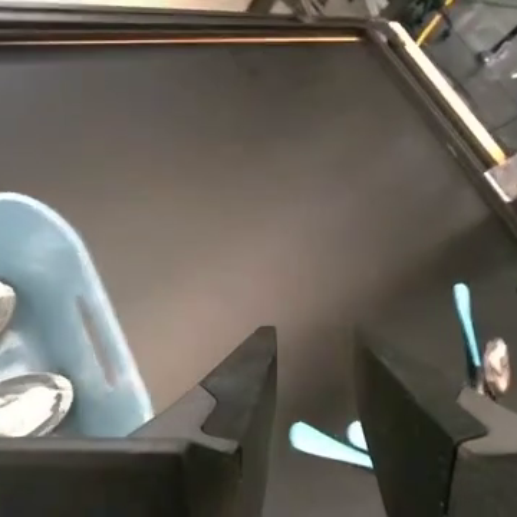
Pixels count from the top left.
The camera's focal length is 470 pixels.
### In this image, is the grey-blue bin at (101, 338) less than 20 cm from the tips of the fingers?
Yes

